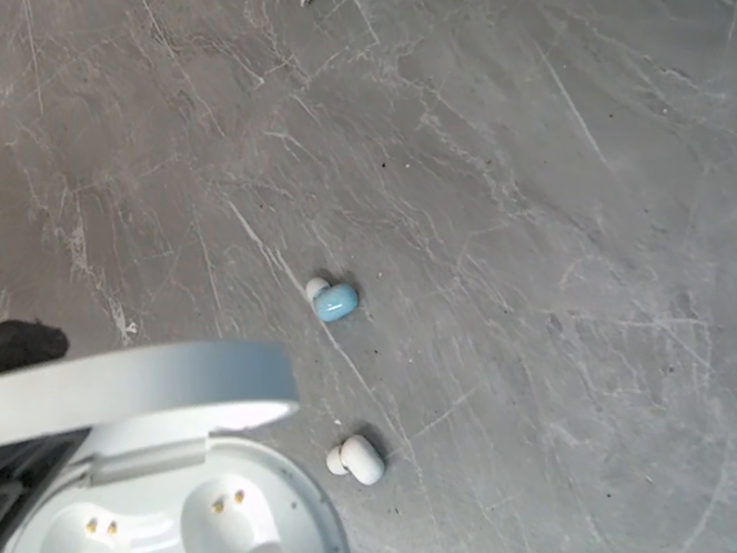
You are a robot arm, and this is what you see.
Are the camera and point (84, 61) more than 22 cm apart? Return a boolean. True
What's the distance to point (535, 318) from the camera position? 34.6 cm.
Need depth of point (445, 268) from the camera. 36.2 cm.
